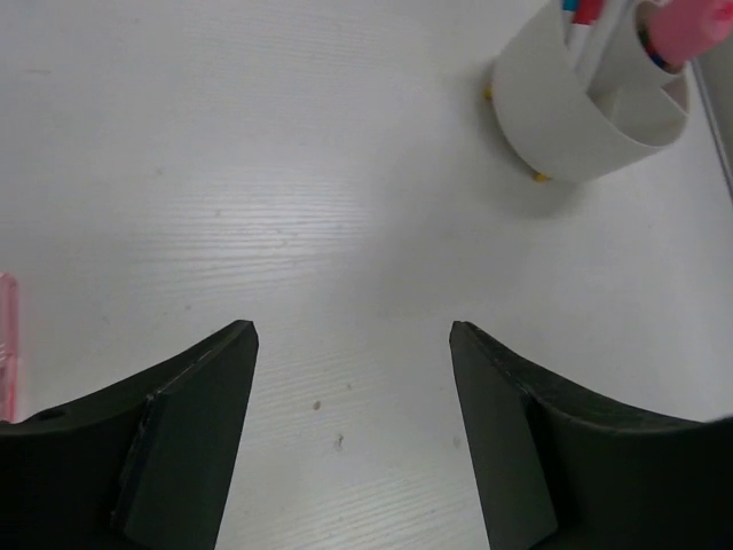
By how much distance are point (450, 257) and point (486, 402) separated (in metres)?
0.25

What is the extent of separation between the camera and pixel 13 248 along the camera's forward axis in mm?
231

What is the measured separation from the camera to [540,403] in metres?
0.08

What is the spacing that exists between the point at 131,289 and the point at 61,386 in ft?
0.20

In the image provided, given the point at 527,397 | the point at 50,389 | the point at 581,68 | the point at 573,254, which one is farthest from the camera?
the point at 573,254

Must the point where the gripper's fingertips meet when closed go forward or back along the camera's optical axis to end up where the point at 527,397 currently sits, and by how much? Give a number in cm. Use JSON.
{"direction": "back", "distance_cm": 6.6}

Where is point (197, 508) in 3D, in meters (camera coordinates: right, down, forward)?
(-0.038, 0.050, 0.099)

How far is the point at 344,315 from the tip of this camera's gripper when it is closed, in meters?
0.15

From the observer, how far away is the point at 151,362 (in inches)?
9.75

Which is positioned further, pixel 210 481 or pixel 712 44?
pixel 712 44

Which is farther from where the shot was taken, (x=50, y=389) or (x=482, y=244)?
(x=482, y=244)

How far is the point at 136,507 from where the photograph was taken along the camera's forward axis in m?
0.07

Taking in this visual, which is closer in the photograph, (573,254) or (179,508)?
(179,508)

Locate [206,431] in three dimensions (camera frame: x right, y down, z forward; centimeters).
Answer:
(-3.8, 3.5, 10.5)

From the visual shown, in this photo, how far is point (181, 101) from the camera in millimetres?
284

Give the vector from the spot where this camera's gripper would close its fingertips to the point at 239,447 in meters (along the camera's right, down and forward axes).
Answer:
(-0.069, 0.080, 0.109)

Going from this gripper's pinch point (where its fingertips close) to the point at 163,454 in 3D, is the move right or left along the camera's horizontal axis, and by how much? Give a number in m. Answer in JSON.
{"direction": "left", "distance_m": 0.033}

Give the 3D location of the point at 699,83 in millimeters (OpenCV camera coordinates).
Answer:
(456, -274, 614)

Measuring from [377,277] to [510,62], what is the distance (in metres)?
0.21

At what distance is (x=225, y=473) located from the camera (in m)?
0.12

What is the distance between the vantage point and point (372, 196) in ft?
1.08

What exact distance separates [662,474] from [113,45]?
13.33 inches

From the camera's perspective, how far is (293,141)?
312 mm

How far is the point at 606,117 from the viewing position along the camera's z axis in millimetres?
326

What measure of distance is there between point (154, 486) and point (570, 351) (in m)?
0.37

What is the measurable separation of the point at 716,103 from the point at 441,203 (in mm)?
525

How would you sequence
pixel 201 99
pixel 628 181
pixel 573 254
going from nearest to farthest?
pixel 201 99, pixel 573 254, pixel 628 181
